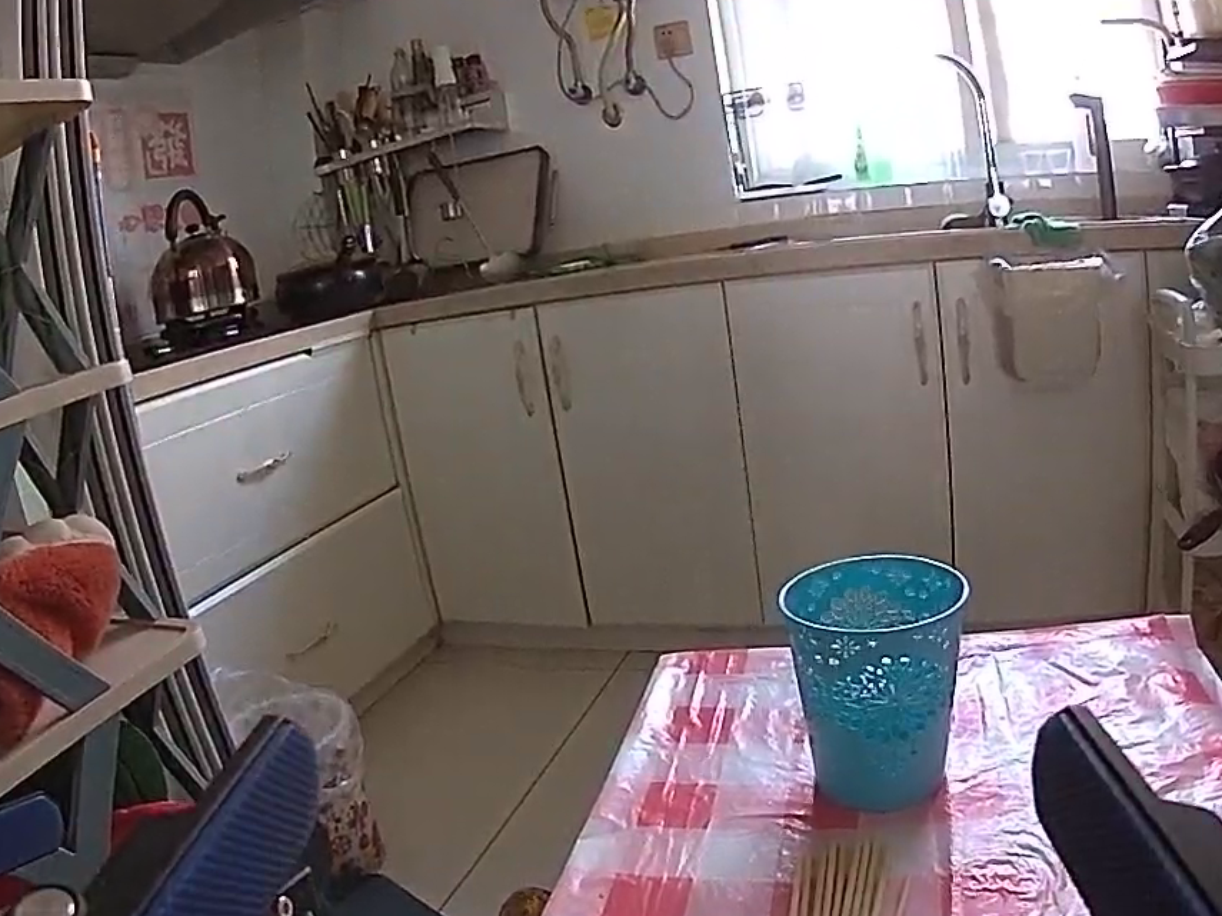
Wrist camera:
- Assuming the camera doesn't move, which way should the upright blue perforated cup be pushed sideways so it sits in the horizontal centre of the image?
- Left
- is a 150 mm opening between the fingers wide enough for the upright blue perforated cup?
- Yes
